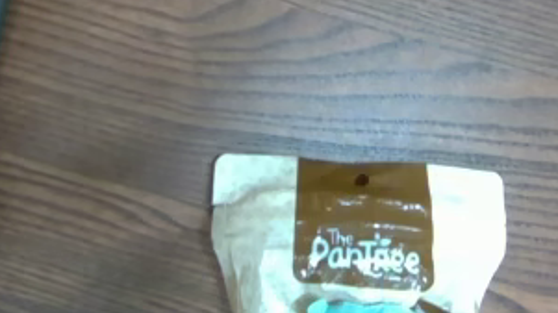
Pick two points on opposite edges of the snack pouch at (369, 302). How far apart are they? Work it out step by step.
True span ≈ 12.4 cm
Edge pixels: (229, 297), (478, 307)
Span in the image = √((478 − 229)² + (307 − 297)²) = 249 px
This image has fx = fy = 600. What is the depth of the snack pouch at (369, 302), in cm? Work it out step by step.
Depth = focal length × true span ÷ span in the image = 600 × 12.4 ÷ 249 = 29.9 cm
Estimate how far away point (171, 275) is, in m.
0.325
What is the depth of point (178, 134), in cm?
33.3
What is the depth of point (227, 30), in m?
0.341
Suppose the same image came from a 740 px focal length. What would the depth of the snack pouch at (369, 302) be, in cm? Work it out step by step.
Depth = focal length × true span ÷ span in the image = 740 × 12.4 ÷ 249 = 36.9 cm
